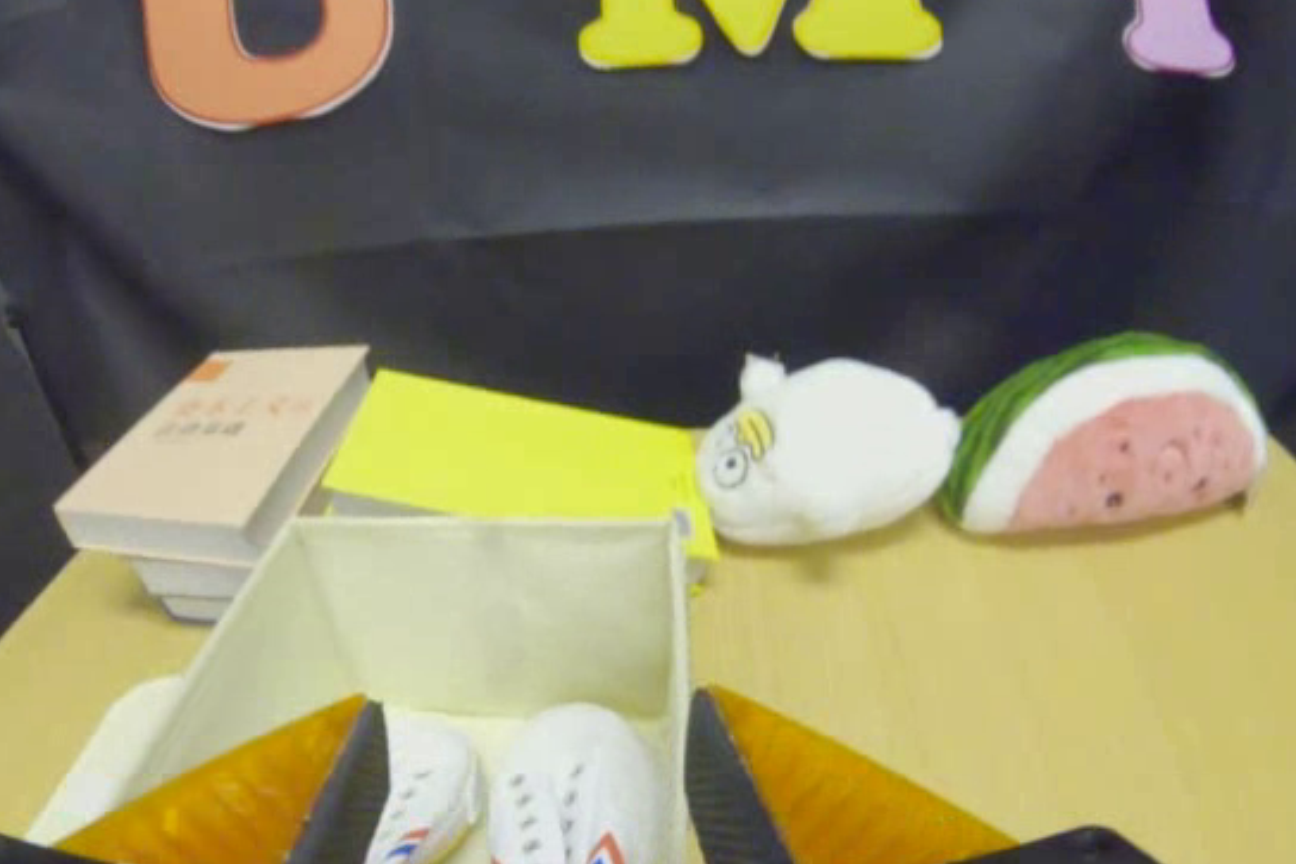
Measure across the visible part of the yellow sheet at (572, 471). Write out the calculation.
Real span ≈ 25.3 cm
Edge pixels: (349, 430), (698, 495)
Span in pixels = √((698 - 349)² + (495 - 430)²) = 355 px
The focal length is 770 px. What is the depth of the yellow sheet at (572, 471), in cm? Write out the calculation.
Depth = focal length · real span / span in pixels = 770 · 25.3 / 355 = 54.9 cm
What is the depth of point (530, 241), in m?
0.731
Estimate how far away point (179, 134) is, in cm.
68.8
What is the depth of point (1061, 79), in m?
0.576
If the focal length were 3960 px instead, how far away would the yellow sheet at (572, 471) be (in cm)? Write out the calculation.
Depth = focal length · real span / span in pixels = 3960 · 25.3 / 355 = 282.2 cm
